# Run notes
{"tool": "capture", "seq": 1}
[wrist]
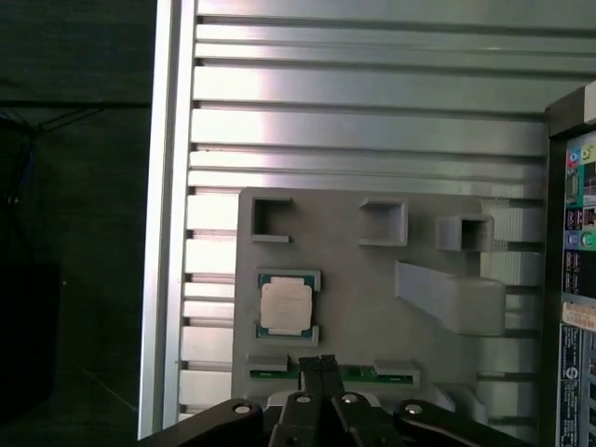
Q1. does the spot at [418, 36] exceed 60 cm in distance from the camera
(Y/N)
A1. N

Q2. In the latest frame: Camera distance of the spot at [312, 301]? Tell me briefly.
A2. The spot at [312, 301] sits about 32.9 cm away.

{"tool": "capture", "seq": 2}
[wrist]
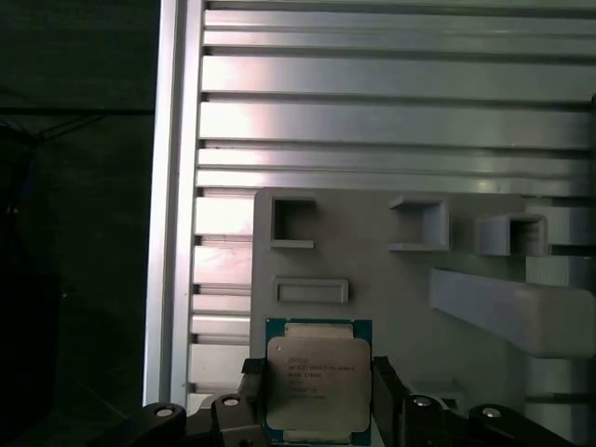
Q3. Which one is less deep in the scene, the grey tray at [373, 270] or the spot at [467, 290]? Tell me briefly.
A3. Pretty sure it's the spot at [467, 290].

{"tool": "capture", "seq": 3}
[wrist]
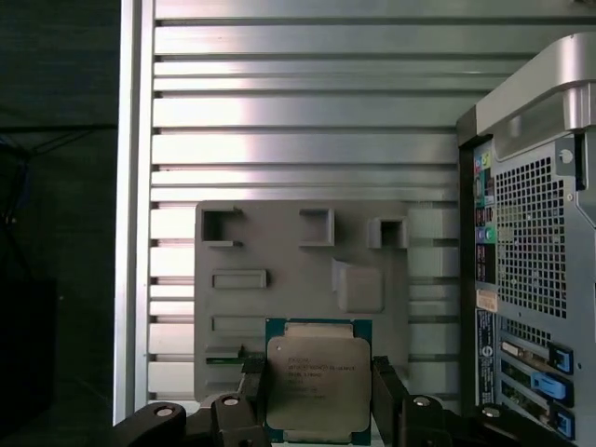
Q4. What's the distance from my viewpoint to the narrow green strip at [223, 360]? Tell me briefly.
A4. Roughly 35.3 cm from the viewpoint.

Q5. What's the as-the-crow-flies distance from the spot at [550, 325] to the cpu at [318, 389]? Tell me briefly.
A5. That's roughly 19.7 cm.

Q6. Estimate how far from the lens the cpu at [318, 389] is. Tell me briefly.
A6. The cpu at [318, 389] sits about 15.0 cm away.

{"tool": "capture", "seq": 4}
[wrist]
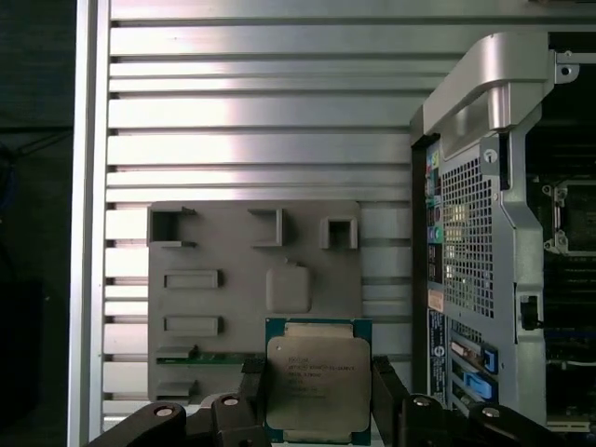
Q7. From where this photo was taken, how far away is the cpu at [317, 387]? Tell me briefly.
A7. Maybe 15.0 cm.

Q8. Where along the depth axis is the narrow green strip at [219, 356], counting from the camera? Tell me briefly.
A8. The narrow green strip at [219, 356] sits about 36.5 cm away.

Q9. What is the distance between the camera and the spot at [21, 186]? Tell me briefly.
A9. Looks like 125.0 cm.

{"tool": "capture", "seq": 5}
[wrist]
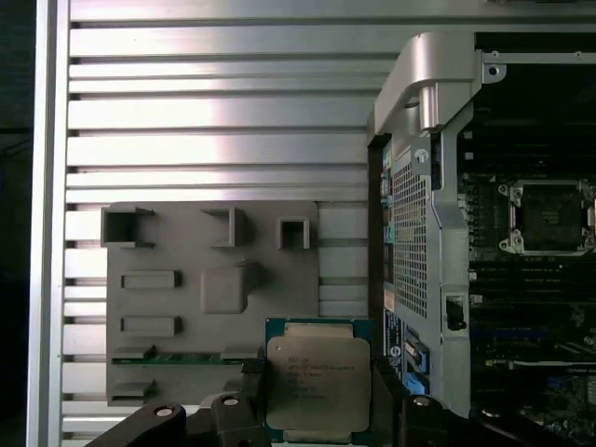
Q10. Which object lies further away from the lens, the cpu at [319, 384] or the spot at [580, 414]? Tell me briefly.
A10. The spot at [580, 414] is deeper.

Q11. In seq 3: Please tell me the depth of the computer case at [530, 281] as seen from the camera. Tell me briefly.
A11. Roughly 27.9 cm.

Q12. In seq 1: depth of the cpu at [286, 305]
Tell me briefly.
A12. It's 31.4 cm away.

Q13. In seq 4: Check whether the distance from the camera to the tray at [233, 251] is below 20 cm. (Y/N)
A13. N

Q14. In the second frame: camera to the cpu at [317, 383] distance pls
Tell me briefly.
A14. Looks like 15.0 cm.

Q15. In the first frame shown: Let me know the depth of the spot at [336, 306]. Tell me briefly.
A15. It's 32.9 cm away.

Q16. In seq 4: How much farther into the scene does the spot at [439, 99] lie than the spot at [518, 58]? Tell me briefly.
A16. Estimated 7.6 cm.

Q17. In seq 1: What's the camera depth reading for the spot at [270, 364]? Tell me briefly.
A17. Roughly 30.7 cm.

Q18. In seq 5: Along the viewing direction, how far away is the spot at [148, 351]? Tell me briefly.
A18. 36.4 cm.

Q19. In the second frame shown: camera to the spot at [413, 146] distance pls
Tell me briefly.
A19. Roughly 30.5 cm.

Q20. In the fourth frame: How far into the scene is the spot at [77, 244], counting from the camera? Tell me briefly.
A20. I'd estimate 38.9 cm.

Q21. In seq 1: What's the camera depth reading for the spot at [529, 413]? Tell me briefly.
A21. About 33.3 cm.

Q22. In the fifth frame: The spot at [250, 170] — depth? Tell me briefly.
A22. Roughly 39.1 cm from the viewpoint.

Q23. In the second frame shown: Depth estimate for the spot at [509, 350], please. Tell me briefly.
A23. Looks like 29.0 cm.

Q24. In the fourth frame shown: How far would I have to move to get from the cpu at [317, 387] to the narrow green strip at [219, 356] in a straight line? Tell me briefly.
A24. ~23.9 cm

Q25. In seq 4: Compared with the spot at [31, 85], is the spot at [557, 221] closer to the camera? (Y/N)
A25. Y

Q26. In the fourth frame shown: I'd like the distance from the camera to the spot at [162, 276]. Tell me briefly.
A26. Around 36.8 cm.

